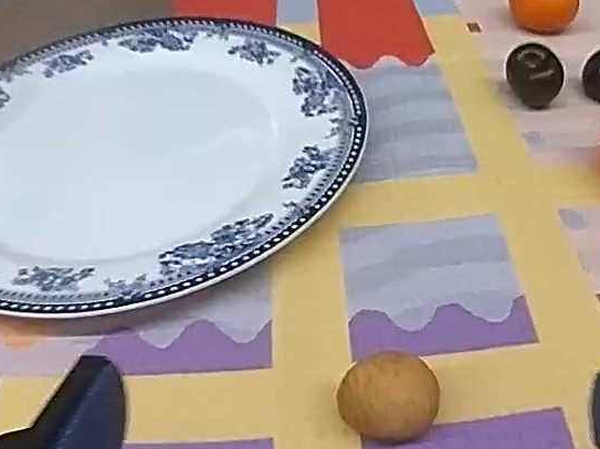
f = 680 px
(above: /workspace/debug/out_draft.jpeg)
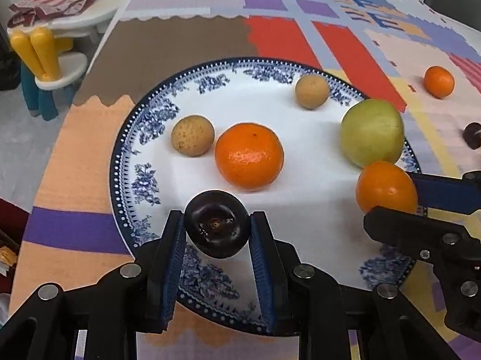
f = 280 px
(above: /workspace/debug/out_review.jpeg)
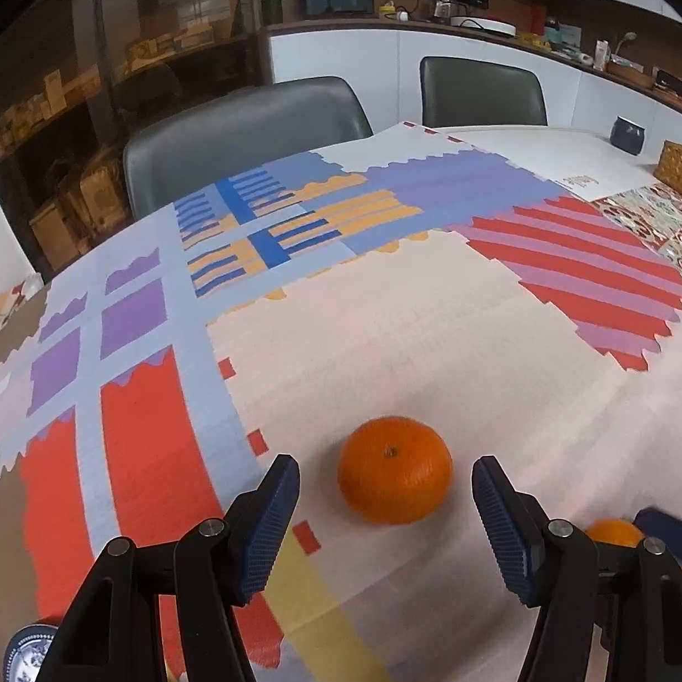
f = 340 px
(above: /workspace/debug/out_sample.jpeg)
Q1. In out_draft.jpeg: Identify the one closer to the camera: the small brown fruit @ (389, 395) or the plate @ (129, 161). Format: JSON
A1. {"estimate": "small brown fruit"}

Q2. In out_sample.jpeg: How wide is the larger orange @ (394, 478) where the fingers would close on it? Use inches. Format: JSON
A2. {"estimate_in": 1.6}

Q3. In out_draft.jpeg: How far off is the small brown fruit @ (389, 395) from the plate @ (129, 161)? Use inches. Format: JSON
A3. {"estimate_in": 6.5}

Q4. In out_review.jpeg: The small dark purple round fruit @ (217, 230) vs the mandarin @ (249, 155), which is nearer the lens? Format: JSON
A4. {"estimate": "small dark purple round fruit"}

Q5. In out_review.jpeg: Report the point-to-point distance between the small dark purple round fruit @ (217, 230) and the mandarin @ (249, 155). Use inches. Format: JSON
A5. {"estimate_in": 2.0}

